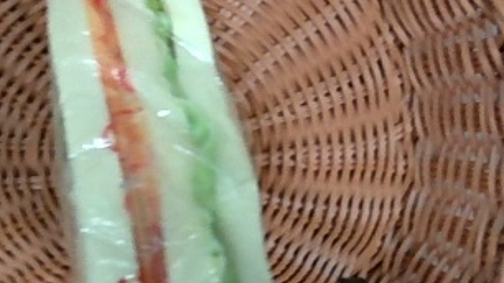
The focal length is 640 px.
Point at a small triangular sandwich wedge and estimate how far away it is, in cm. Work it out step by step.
Location: (155, 178)
Endpoints: (68, 212), (253, 172)
Size in pixels = sqrt((253 - 68)^2 + (212 - 172)^2) = 189 px
Real size: about 5.0 cm
Distance = focal length * real size / size in pixels = 640 * 5.0 / 189 = 16.9 cm
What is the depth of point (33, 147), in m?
0.252
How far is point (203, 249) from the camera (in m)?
0.159
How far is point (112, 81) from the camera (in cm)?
18.4
